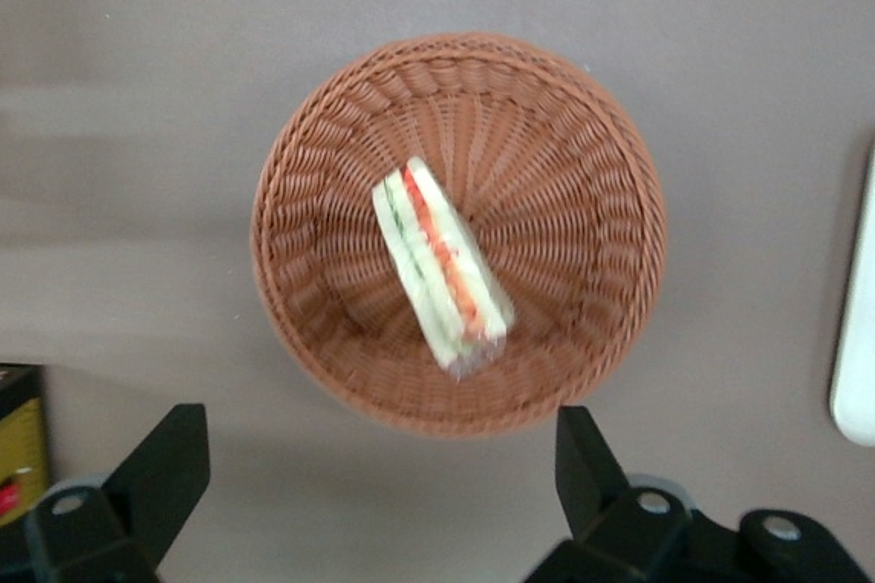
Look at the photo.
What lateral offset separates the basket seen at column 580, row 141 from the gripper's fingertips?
right: 12.3 centimetres
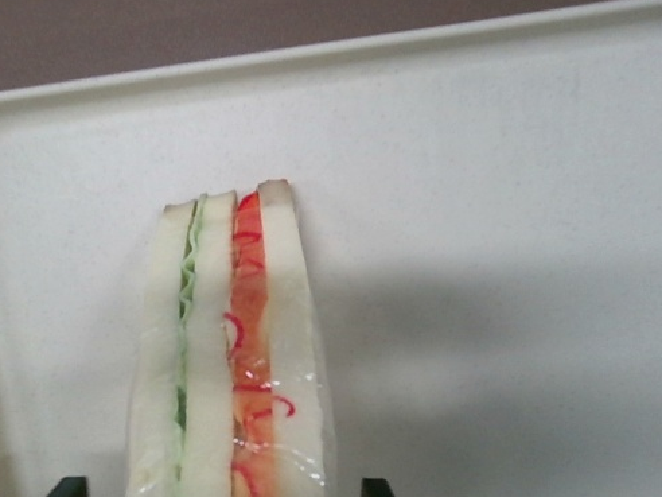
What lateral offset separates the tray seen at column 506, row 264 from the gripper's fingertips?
right: 10.0 centimetres
